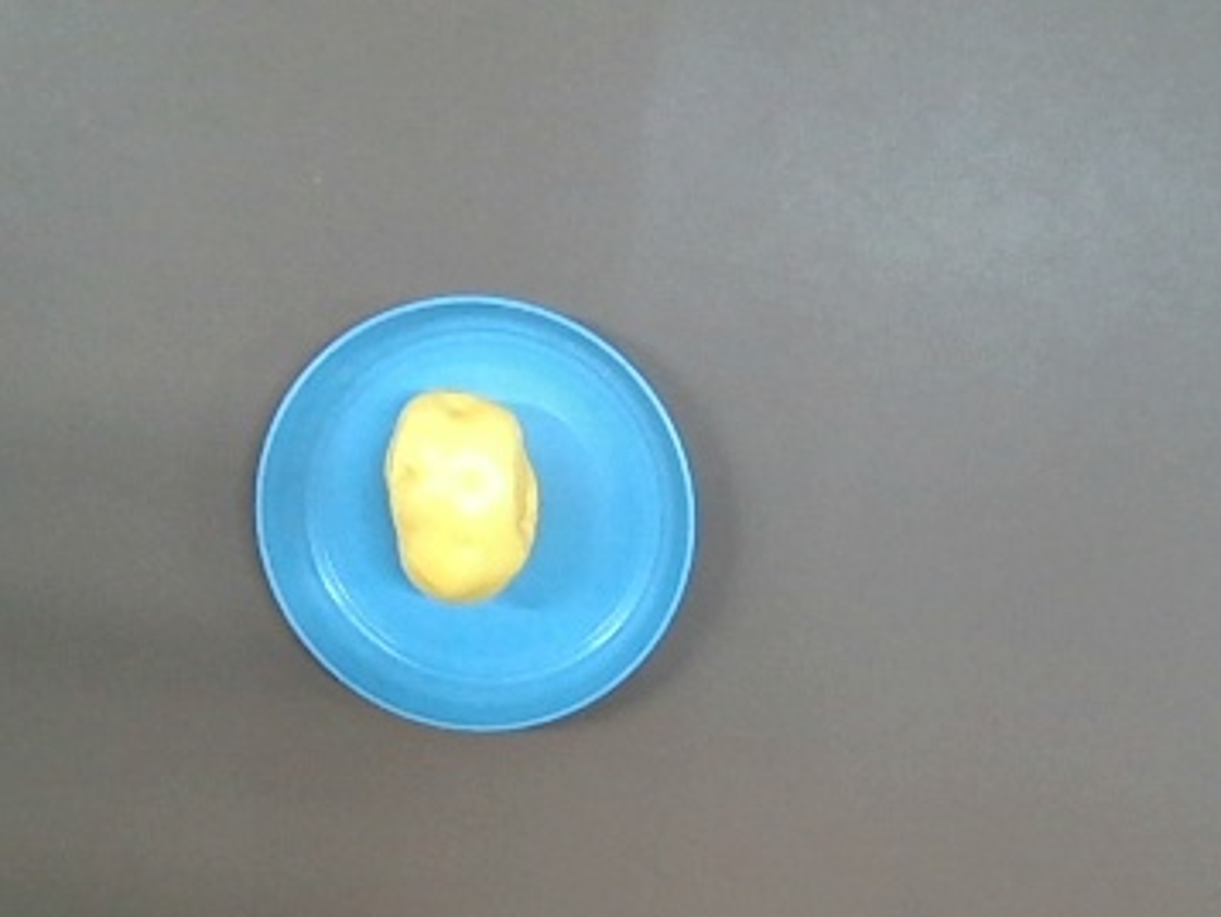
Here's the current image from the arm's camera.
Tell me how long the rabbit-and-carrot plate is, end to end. I'd need a view that shows the rabbit-and-carrot plate, and this one doesn't.
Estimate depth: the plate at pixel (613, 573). 61.2 centimeters
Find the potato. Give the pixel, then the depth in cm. (460, 501), 55.6 centimeters
